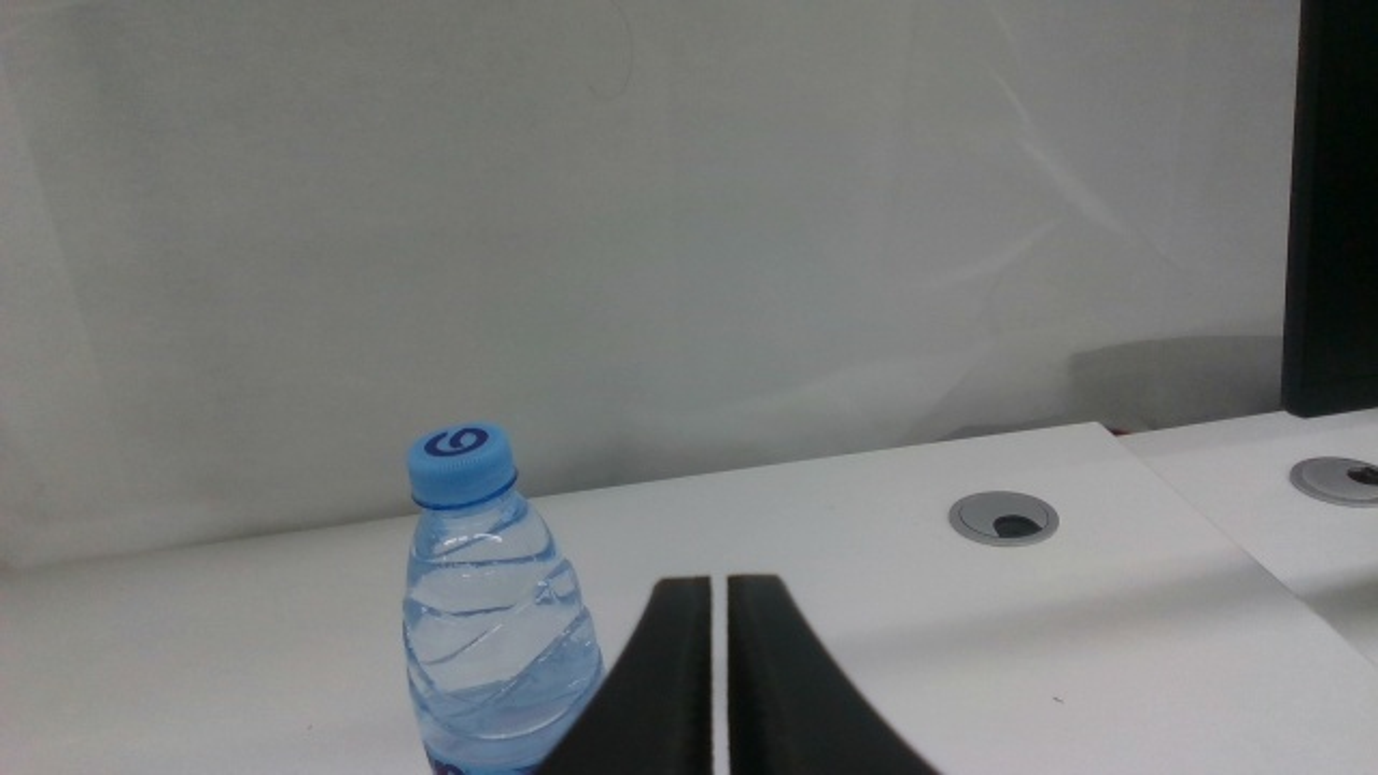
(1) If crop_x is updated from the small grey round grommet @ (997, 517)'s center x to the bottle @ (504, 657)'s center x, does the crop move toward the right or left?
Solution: Left.
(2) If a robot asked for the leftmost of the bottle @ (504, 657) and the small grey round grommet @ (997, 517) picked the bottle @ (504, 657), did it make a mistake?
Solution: No.
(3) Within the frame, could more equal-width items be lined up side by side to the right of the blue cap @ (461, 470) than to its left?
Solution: Yes.
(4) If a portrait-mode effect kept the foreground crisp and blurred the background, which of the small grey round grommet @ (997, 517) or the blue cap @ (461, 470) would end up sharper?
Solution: The blue cap.
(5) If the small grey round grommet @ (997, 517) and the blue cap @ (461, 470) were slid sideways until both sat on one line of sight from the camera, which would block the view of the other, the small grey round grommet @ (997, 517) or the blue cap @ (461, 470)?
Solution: The blue cap.
